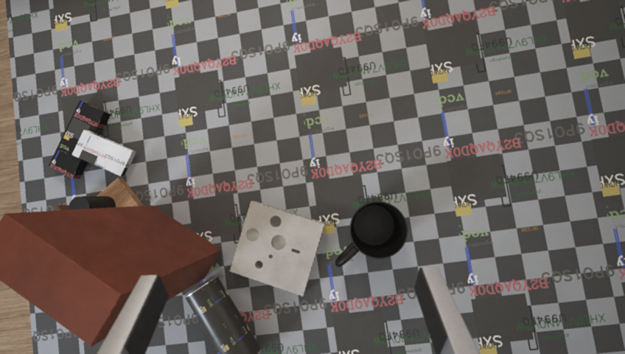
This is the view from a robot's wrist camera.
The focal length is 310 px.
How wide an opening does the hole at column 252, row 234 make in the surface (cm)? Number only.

2.0

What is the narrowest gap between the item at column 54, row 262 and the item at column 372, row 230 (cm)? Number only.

18.2

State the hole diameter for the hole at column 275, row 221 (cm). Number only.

1.7

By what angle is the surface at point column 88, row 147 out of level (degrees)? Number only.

13

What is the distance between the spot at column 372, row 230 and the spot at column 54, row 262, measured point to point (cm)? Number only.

37.8

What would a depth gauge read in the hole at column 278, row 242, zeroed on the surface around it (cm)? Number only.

0.7

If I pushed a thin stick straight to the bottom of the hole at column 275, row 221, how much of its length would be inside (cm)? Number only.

1.5

